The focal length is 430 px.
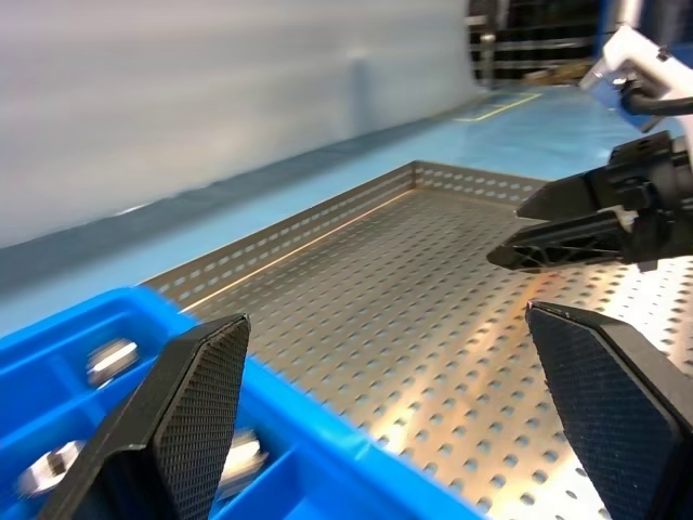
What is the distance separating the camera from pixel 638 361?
0.07 metres

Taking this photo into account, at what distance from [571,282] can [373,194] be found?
0.26 m

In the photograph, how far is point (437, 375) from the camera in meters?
0.28

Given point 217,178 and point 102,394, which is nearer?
point 102,394

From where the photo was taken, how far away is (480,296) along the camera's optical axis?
0.35 meters

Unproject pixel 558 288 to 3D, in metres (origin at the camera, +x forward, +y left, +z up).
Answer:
(0.348, -0.173, -0.021)

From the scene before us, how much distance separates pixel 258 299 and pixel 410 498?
0.25m

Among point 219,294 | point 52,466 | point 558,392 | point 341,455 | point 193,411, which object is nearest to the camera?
point 193,411

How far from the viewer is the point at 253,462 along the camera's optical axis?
199 mm

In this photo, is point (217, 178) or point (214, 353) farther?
point (217, 178)

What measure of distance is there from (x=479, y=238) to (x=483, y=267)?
0.192ft

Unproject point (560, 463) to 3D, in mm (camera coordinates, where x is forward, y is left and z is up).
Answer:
(218, -110, -104)

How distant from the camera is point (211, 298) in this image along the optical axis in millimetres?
386

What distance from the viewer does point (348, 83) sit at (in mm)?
816

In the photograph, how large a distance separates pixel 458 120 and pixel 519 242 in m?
0.66

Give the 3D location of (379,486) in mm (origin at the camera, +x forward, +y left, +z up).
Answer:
(153, -12, -81)

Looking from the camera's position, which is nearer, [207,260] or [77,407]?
[77,407]

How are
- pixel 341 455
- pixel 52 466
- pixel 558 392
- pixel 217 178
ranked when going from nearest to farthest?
pixel 558 392, pixel 341 455, pixel 52 466, pixel 217 178

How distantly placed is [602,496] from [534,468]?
0.16 metres

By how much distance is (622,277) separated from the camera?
1.162 ft

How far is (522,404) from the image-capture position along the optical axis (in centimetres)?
25.1

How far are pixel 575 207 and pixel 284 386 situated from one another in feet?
0.86

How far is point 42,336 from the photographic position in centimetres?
25.6
